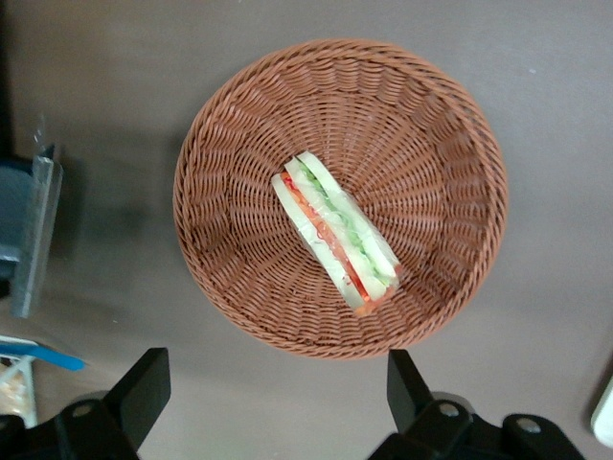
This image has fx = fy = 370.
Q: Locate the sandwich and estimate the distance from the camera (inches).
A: column 335, row 230, 11.5 in
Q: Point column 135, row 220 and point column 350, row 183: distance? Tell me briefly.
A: About 9.2 in apart.
